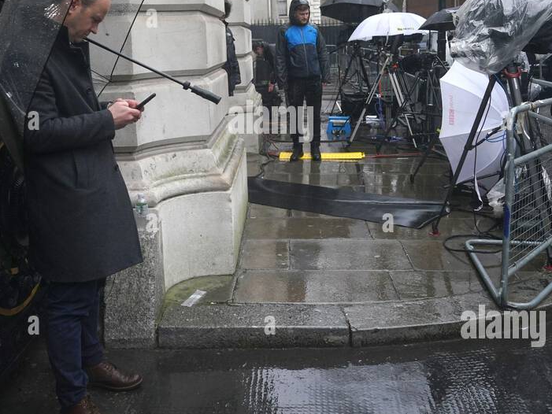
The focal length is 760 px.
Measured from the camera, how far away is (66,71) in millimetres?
3368

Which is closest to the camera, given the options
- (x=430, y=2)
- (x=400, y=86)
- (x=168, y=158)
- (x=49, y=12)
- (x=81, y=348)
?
(x=49, y=12)

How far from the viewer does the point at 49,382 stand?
4265 millimetres

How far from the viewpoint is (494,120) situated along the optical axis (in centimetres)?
671

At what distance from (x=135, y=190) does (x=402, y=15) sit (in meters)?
8.90

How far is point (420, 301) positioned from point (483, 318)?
0.40m

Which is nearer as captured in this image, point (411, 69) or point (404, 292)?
point (404, 292)

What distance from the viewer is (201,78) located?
5390 mm

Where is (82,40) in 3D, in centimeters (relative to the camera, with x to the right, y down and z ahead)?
(-88, -76, 342)

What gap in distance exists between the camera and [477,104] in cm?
669

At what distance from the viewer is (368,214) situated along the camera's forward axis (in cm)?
744

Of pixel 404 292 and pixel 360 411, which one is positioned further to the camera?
pixel 404 292

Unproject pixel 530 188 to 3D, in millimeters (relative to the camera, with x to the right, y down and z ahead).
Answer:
(1799, -133, 5413)

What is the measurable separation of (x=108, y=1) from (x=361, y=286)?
2832 millimetres

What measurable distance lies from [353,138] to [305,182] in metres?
3.27

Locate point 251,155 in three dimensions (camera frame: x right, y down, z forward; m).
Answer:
(-0.36, -0.76, 11.21)

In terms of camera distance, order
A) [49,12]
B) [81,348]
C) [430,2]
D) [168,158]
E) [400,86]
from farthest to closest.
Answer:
[430,2] > [400,86] > [168,158] > [81,348] > [49,12]

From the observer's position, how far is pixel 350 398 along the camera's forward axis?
158 inches

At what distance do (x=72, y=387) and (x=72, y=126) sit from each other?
120 centimetres

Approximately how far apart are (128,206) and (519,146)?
141 inches

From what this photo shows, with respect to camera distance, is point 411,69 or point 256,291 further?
point 411,69

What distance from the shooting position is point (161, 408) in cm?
394

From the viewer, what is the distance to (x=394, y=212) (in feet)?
24.6
